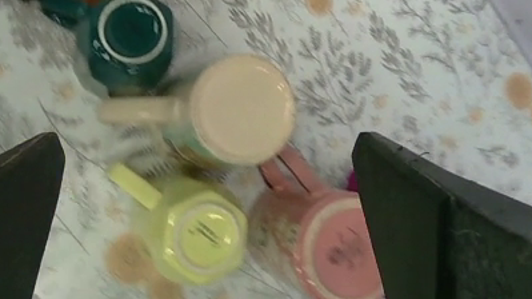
Compared with the yellow-green mug at x=191, y=235, the pink mug at x=339, y=248 sits to the right in the photo.
The answer for where the cream mug at x=238, y=108 is vertically in the image relative to the yellow-green mug at x=191, y=235 is up.
In the frame, the cream mug at x=238, y=108 relative to the pink mug at x=339, y=248 is on the left.
The answer for where the pink mug at x=339, y=248 is vertically in the image relative to the cream mug at x=238, y=108 is down.
